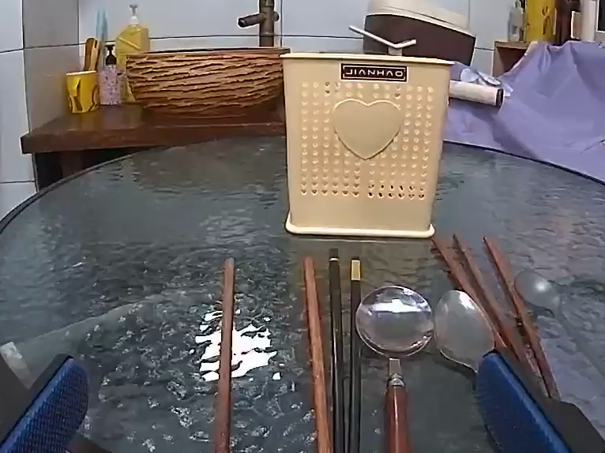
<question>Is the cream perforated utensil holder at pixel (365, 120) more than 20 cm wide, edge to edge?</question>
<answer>Nope.</answer>
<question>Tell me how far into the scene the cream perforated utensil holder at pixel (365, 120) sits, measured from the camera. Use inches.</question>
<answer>15.4 in.</answer>
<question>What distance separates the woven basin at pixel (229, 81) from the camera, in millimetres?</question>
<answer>960 mm.</answer>
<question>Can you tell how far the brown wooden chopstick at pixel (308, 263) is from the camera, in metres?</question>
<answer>0.362 m.</answer>
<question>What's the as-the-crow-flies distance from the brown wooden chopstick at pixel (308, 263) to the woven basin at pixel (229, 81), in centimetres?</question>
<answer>68.5 cm.</answer>
